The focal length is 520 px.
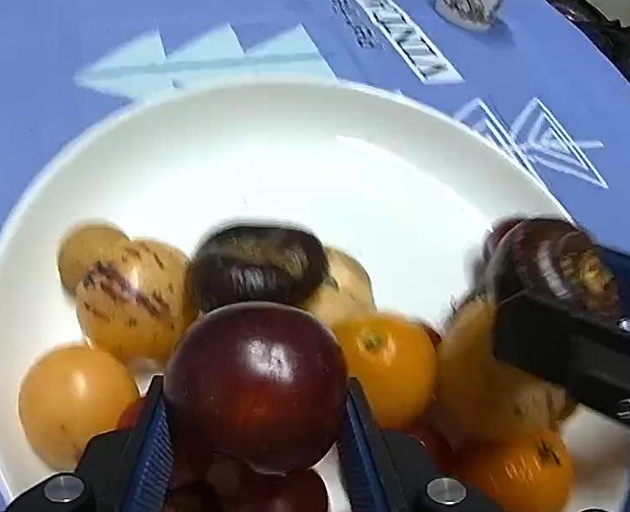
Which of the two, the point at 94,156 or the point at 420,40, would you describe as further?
the point at 420,40

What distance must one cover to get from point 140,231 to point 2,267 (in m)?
0.064

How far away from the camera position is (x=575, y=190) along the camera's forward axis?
0.999 ft

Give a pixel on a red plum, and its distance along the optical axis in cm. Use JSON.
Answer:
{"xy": [255, 384], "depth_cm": 9.8}

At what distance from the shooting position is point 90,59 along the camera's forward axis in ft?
0.958

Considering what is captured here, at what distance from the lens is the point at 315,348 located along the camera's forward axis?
10.6 cm

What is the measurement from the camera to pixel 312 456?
0.106 meters

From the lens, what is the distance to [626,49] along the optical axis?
1.015 metres

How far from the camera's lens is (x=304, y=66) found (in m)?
0.325

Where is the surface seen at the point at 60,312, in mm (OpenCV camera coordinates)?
(-93, 21, 175)

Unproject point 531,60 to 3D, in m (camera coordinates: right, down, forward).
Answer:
(0.189, -0.165, 0.399)

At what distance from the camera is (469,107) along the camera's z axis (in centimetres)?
33.2

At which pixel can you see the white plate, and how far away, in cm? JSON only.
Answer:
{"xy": [255, 140], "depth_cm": 24.6}

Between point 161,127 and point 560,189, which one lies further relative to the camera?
point 560,189

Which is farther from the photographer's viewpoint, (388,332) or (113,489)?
(388,332)

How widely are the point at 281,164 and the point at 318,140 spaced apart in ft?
0.078

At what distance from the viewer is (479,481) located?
0.148 m

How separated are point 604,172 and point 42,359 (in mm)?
353

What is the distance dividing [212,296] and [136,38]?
0.815 feet
